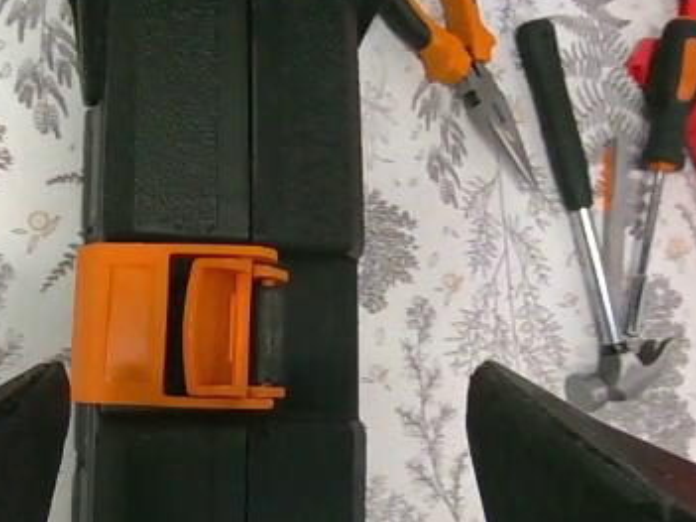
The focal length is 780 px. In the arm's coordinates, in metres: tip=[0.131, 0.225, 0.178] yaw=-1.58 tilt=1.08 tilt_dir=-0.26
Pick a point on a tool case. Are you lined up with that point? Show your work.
Tool case: at (215, 342)
Where the gripper would land if lowered vertically: (219, 382)
Offset right in the picture ≈ 0.001 m
Offset up in the picture ≈ 0.009 m
Picture right, in the arm's axes = (cos(yaw), sin(yaw)) = (cos(-1.58), sin(-1.58)) = (-0.009, -1.000)
Picture up, in the arm's axes = (-sin(yaw), cos(yaw)) = (1.000, -0.009)
Move = offset right × picture right + offset up × picture up = 0.001 × (-0.009, -1.000) + 0.009 × (1.000, -0.009) = (0.009, -0.001) m
New position = tip + move = (0.131, 0.225) + (0.009, -0.001) = (0.140, 0.224) m
Length of the move = √(0.009² + (-0.001)²) = 0.009 m
Lined up (within 0.02 m)? 0.009 < 0.02, so yes
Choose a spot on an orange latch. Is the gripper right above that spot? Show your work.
Orange latch: at (171, 324)
Where the gripper would land if lowered vertically: (219, 382)
Offset right in the picture ≈ -0.008 m
Offset up in the picture ≈ 0.013 m
Picture right, in the arm's axes = (cos(yaw), sin(yaw)) = (cos(-1.58), sin(-1.58)) = (-0.009, -1.000)
Picture up, in the arm's axes = (-sin(yaw), cos(yaw)) = (1.000, -0.009)
Move = offset right × picture right + offset up × picture up = -0.008 × (-0.009, -1.000) + 0.013 × (1.000, -0.009) = (0.013, 0.008) m
New position = tip + move = (0.131, 0.225) + (0.013, 0.008) = (0.144, 0.233) m
Length of the move = √(0.013² + 0.008²) = 0.015 m
Lined up (within 0.02 m)? 0.015 < 0.02, so yes
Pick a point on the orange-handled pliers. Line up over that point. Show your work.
Orange-handled pliers: at (453, 50)
Where the gripper would land if lowered vertically: (219, 382)
Offset right in the picture ≈ 0.173 m
Offset up in the picture ≈ 0.168 m
Picture right, in the arm's axes = (cos(yaw), sin(yaw)) = (cos(-1.58), sin(-1.58)) = (-0.009, -1.000)
Picture up, in the arm's axes = (-sin(yaw), cos(yaw)) = (1.000, -0.009)
Move = offset right × picture right + offset up × picture up = 0.173 × (-0.009, -1.000) + 0.168 × (1.000, -0.009) = (0.166, -0.175) m
New position = tip + move = (0.131, 0.225) + (0.166, -0.175) = (0.297, 0.050) m
Length of the move = √(0.166² + (-0.175)²) = 0.241 m
Lined up before the move (within 0.02 m)? 0.241 ≥ 0.02, so no
